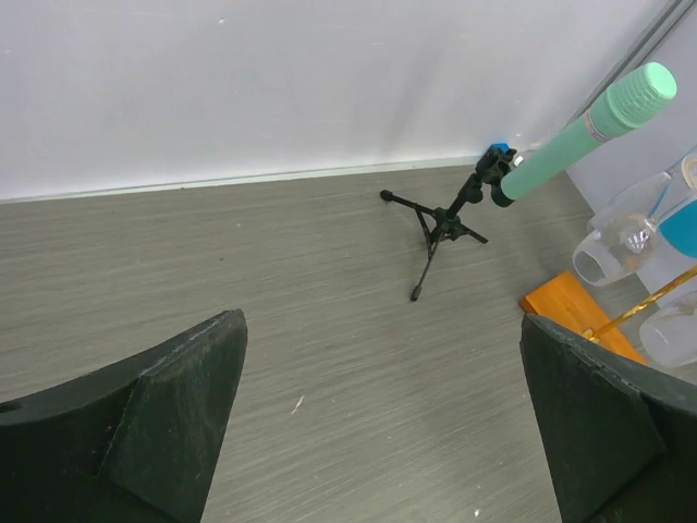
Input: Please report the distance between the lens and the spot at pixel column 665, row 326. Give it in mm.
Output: 486mm
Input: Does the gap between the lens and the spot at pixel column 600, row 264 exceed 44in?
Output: nope
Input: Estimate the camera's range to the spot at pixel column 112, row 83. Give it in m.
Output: 0.52m
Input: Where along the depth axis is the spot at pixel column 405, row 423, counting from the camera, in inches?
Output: 22in
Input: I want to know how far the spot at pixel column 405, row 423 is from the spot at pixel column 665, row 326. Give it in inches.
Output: 12in
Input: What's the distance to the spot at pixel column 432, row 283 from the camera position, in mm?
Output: 689mm
